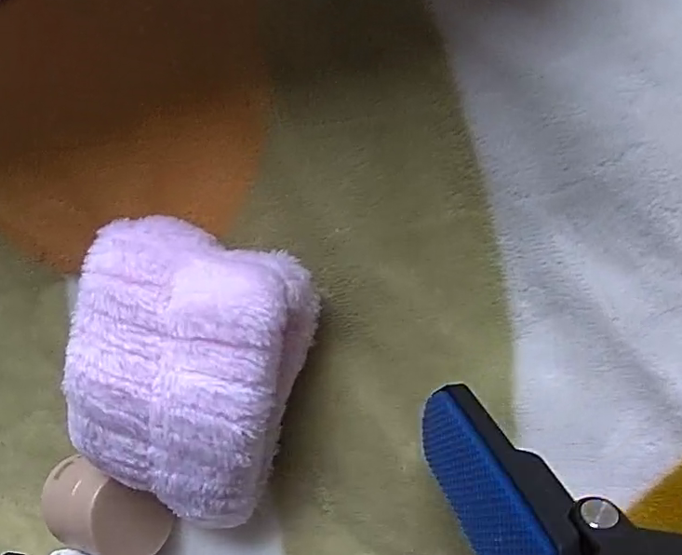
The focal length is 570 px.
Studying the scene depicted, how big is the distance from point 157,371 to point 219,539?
0.060 meters

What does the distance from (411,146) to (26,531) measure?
0.166m

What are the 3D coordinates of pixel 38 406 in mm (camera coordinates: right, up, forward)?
(-88, -40, 150)

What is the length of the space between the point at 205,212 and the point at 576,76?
89 millimetres

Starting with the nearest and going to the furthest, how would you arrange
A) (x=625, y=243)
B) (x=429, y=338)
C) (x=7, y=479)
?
(x=625, y=243) < (x=429, y=338) < (x=7, y=479)

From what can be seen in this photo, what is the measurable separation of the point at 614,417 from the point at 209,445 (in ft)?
0.269

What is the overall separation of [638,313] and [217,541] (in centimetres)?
11.6

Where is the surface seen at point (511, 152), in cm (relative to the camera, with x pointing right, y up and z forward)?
(3.4, 2.3, 10.7)

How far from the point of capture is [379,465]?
127 mm

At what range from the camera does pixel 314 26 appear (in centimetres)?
11.9

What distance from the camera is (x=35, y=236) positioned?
14.7 cm

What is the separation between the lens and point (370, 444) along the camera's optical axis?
127 millimetres

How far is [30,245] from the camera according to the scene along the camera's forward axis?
147 mm

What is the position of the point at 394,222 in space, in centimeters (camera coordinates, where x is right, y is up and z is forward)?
(1.2, 1.1, 12.1)

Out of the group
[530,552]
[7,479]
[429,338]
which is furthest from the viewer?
[7,479]

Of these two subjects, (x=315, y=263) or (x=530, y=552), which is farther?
(x=315, y=263)

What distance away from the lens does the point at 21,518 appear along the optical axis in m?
0.156

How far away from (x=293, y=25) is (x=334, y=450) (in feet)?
0.319

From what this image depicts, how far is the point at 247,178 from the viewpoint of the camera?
0.426 feet

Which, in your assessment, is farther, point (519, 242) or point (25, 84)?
point (25, 84)

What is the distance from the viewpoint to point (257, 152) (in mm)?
128

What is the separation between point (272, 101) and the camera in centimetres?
12.6
